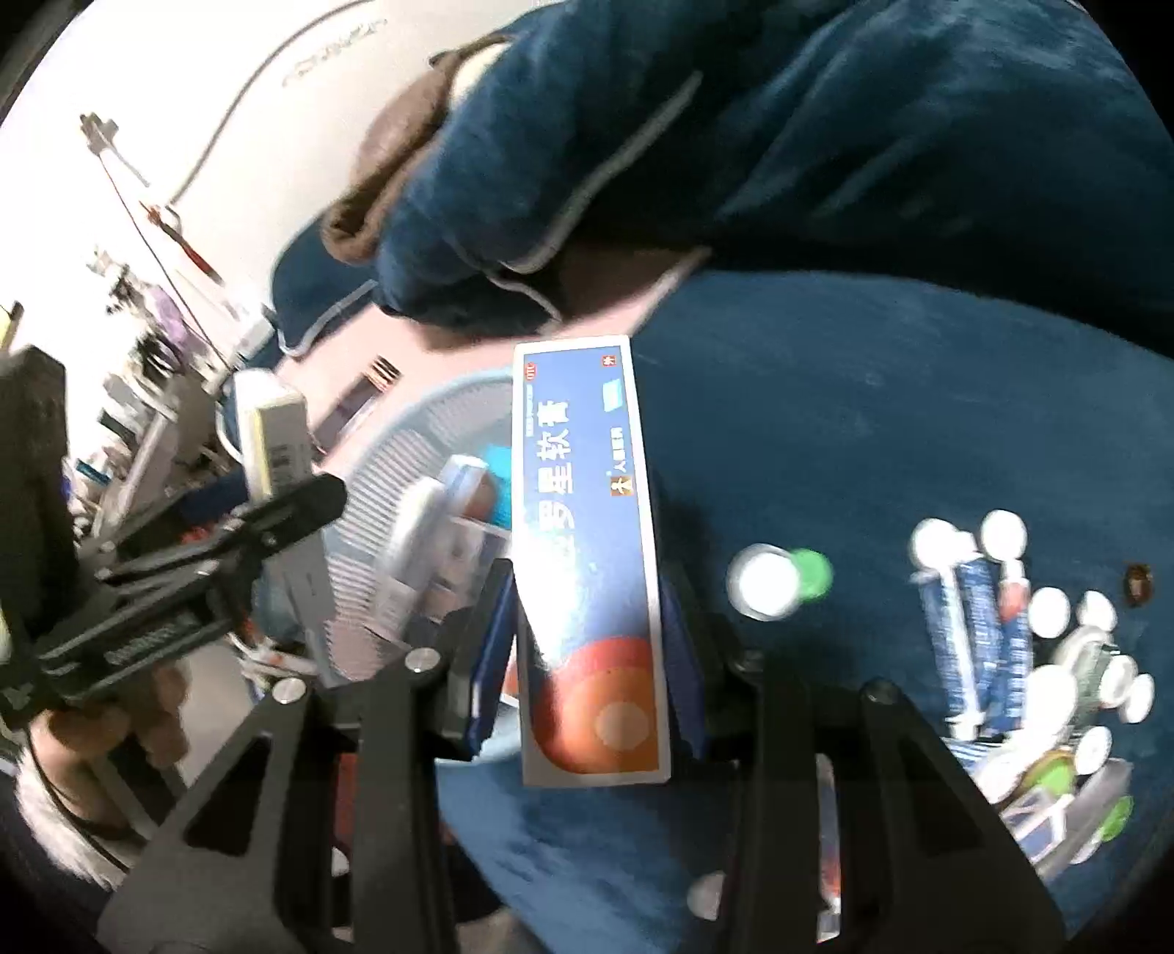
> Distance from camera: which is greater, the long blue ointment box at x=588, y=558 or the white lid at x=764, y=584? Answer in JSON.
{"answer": "white lid"}
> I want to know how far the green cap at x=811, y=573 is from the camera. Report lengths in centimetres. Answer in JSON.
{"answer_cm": 22.5}
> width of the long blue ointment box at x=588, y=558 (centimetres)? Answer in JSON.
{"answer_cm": 3.8}
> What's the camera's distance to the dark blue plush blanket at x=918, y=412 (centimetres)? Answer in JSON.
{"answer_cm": 24.9}
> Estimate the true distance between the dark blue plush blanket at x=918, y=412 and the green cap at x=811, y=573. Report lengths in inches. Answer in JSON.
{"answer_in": 5.8}
